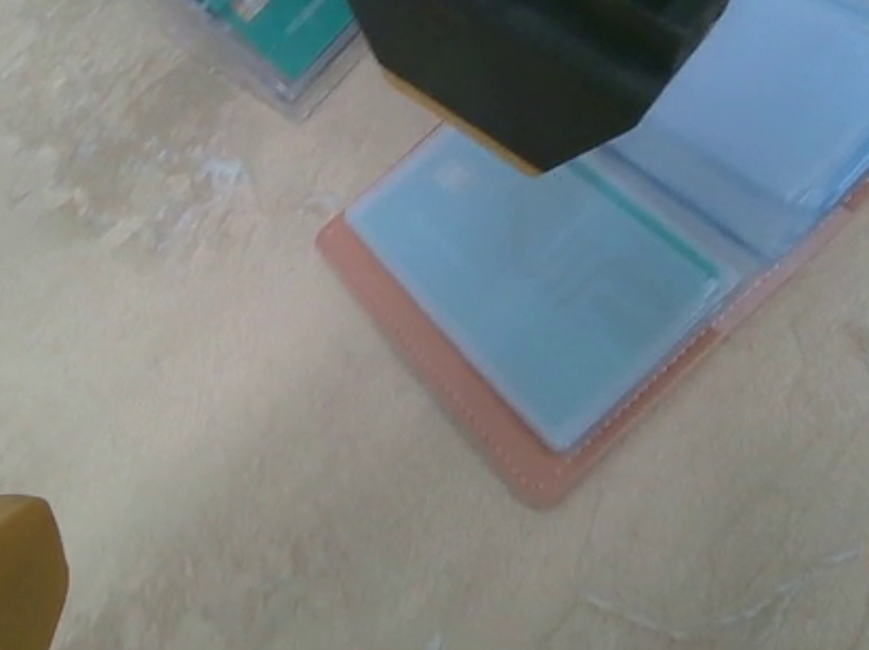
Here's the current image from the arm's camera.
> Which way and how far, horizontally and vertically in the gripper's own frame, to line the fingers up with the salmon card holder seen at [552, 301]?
To line the gripper up with the salmon card holder seen at [552, 301] in its own frame, it should move 2.3 cm to the right and 3.4 cm down.
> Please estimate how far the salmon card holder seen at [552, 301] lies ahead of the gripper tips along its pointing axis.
Only counting the approach direction, the salmon card holder seen at [552, 301] is forward of the fingertip plane by 10.4 cm.
